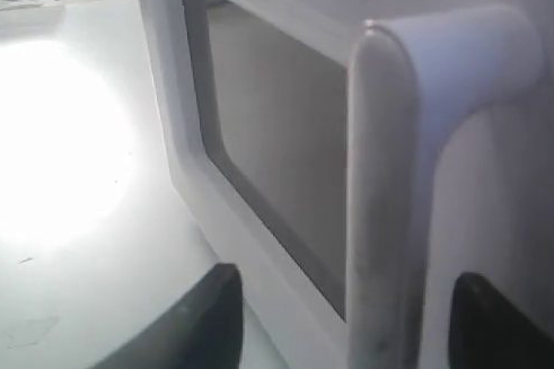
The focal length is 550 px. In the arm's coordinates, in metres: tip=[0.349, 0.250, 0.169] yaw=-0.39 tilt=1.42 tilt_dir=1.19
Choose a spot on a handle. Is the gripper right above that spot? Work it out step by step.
Handle: at (384, 255)
Going straight down, the gripper lands at: (345, 311)
Gap right in the image ≈ 0.007 m
Gap up in the image ≈ -0.002 m
Image right, in the arm's axes = (cos(yaw), sin(yaw)) = (cos(-0.39), sin(-0.39)) = (0.925, -0.380)
Image up, in the arm's axes = (-sin(yaw), cos(yaw)) = (0.380, 0.925)
Move = gap right · image right + gap up · image up = 0.007 · (0.925, -0.380) + (-0.002) · (0.380, 0.925) = (0.006, -0.005) m
Target = tip + move = (0.349, 0.250) + (0.006, -0.005) = (0.355, 0.245) m
Distance to move = √(0.006² + (-0.005)²) = 0.008 m
Lined up (within 0.02 m)? 0.008 < 0.02, so yes
